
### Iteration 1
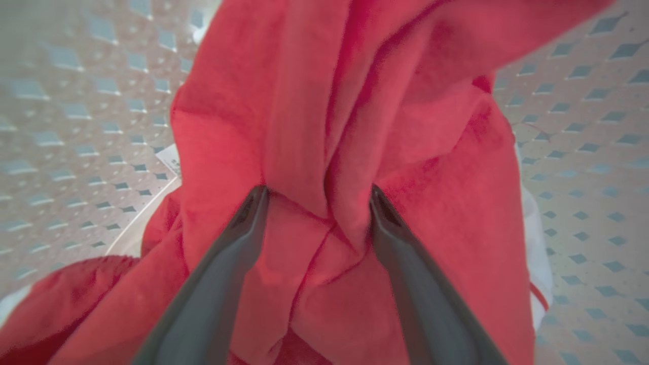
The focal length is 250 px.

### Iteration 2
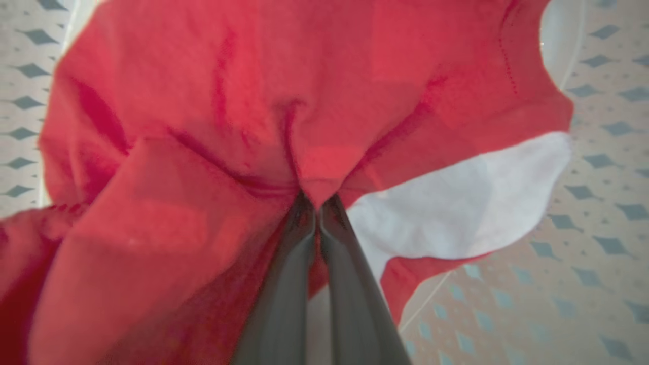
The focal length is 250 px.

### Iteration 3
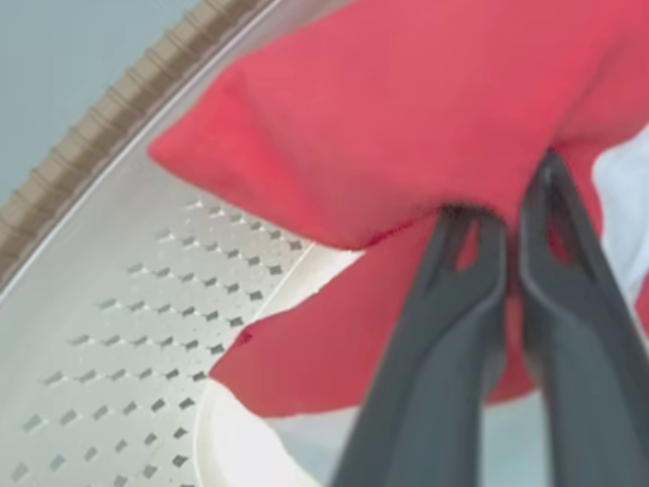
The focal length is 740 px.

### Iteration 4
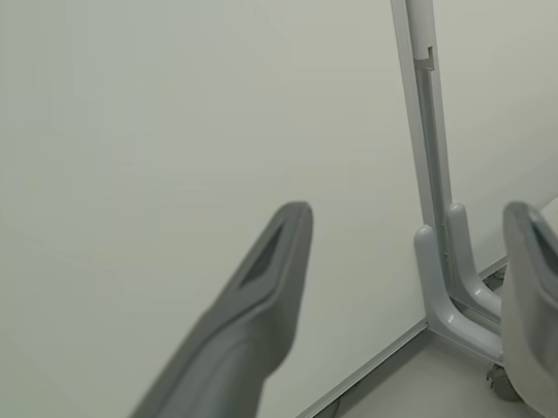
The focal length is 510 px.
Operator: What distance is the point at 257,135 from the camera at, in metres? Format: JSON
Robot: {"answer_m": 0.593}
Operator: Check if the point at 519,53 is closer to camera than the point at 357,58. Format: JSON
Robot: {"answer": false}
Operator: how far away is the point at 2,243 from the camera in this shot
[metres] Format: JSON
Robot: {"answer_m": 0.509}
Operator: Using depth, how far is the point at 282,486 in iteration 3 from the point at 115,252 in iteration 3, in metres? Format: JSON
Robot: {"answer_m": 0.138}
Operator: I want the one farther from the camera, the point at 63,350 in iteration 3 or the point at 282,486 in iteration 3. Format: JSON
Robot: {"answer": "point at 282,486 in iteration 3"}
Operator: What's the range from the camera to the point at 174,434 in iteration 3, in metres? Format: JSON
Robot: {"answer_m": 0.308}
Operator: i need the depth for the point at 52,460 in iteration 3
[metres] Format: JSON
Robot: {"answer_m": 0.253}
